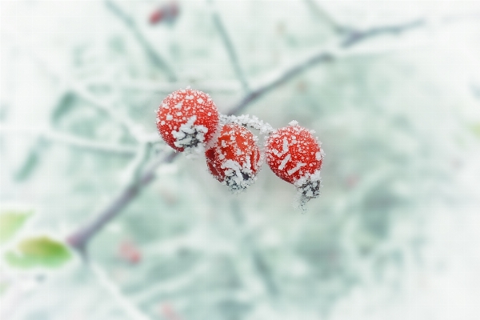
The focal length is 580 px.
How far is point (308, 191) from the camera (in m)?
0.109
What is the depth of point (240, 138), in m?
0.103
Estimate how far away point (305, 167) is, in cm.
10.7
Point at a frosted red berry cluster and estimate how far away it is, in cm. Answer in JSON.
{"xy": [240, 144], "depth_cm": 10.3}
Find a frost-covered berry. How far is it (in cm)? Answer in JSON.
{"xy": [296, 158], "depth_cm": 10.6}
